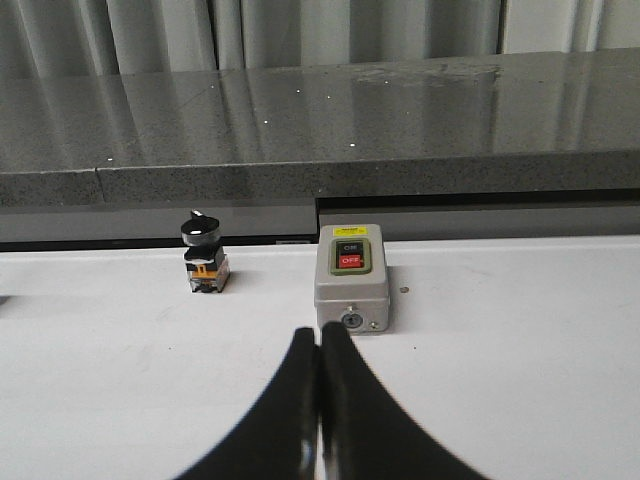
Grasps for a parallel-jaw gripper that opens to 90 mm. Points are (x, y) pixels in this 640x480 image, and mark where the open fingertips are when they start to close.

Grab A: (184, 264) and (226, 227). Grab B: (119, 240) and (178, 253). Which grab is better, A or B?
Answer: A

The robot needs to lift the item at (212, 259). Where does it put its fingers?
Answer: [[172, 251], [234, 239]]

